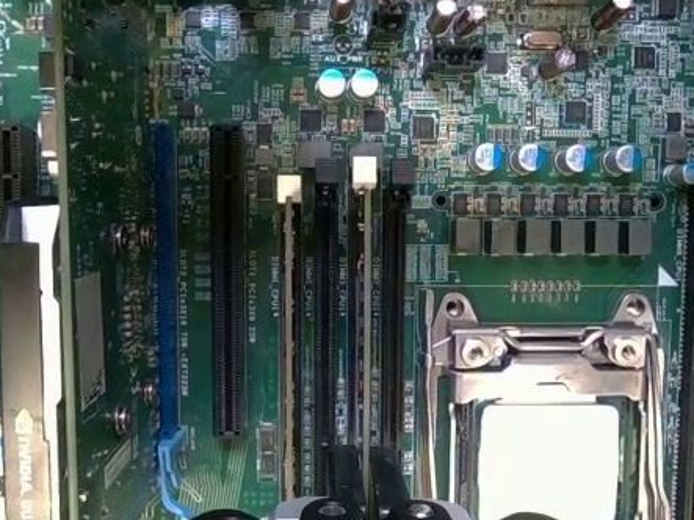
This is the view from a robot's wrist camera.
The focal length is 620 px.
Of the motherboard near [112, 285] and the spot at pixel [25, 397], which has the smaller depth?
spot at pixel [25, 397]

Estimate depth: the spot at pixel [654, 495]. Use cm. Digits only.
19.3

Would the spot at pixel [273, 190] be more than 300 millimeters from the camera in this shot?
No

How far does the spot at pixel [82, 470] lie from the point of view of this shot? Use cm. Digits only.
11.5

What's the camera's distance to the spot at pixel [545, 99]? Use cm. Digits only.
18.8

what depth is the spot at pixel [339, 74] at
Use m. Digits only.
0.175

